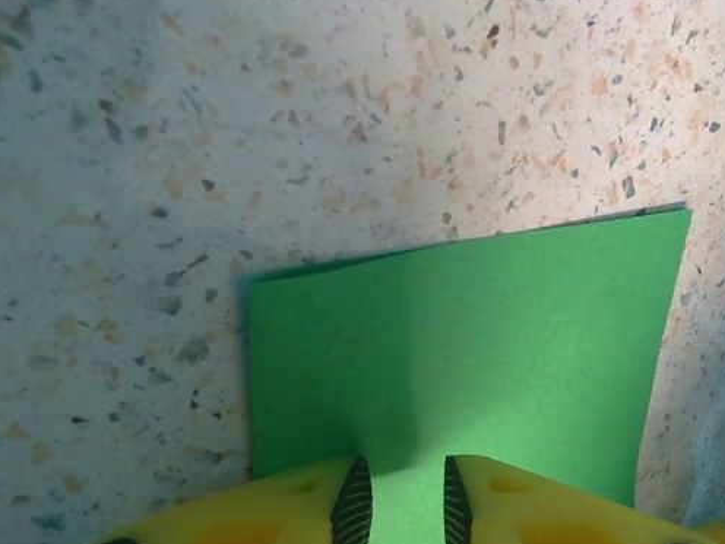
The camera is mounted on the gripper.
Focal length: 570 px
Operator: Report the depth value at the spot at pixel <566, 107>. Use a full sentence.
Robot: Seen from the camera, the spot at pixel <566, 107> lies at a depth of 9.2cm.
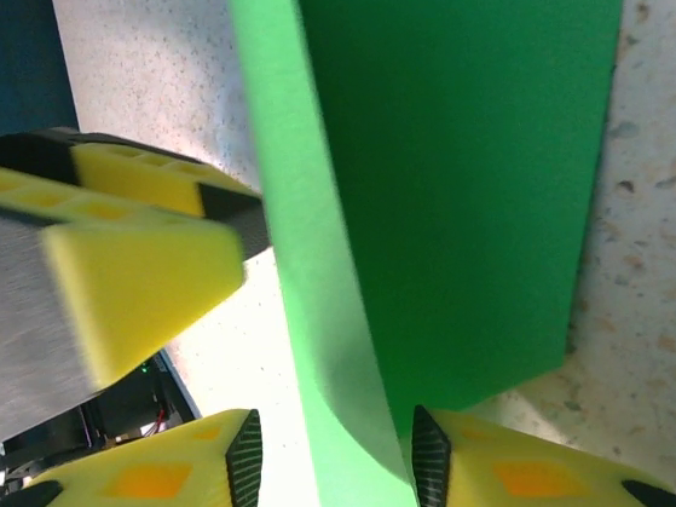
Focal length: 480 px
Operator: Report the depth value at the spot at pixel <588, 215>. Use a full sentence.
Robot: Seen from the camera, the spot at pixel <588, 215> lies at a depth of 7.8cm.
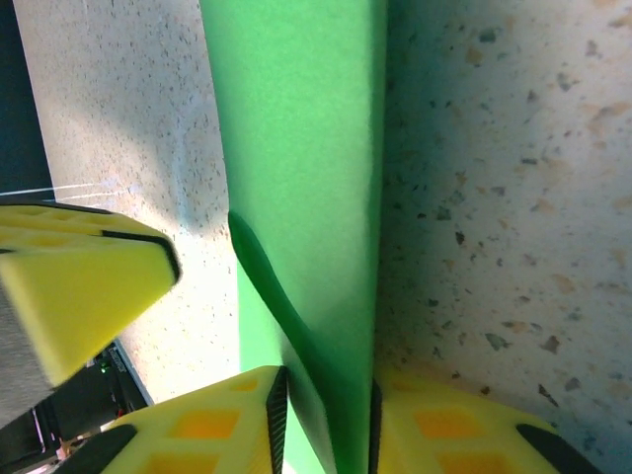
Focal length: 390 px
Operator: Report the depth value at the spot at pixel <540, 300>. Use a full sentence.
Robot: Seen from the camera, the spot at pixel <540, 300> lies at a depth of 6.6cm.
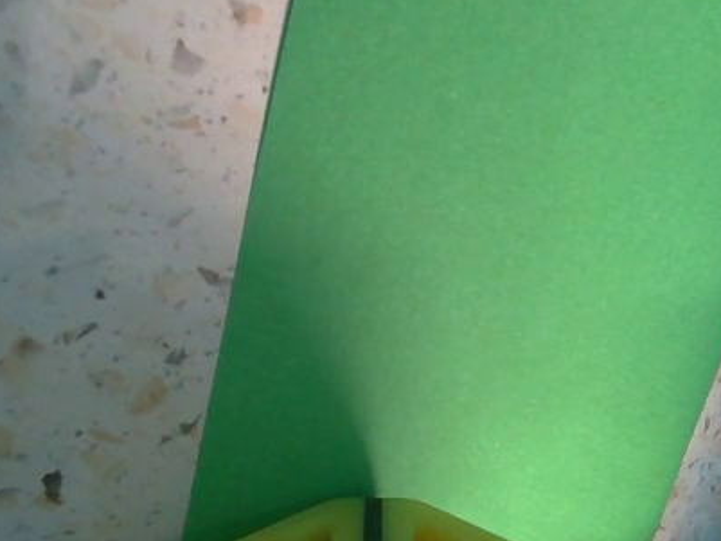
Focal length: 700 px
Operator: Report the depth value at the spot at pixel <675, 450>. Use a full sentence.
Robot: Seen from the camera, the spot at pixel <675, 450> lies at a depth of 13.8cm.
